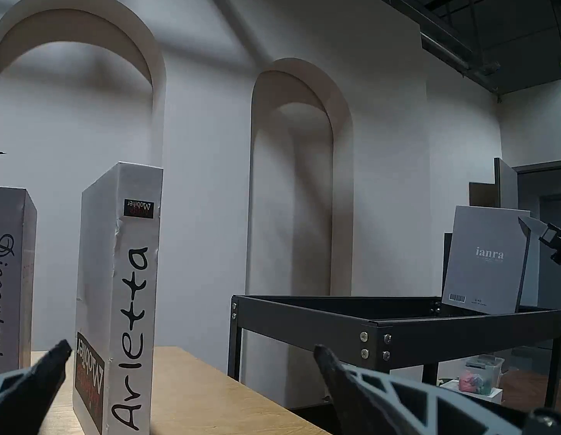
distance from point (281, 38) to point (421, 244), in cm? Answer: about 171.9 cm
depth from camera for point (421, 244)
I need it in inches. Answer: about 113.7 in
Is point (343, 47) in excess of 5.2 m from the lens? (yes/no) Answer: no
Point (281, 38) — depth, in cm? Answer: about 226.9 cm
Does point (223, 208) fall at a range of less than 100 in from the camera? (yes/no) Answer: yes
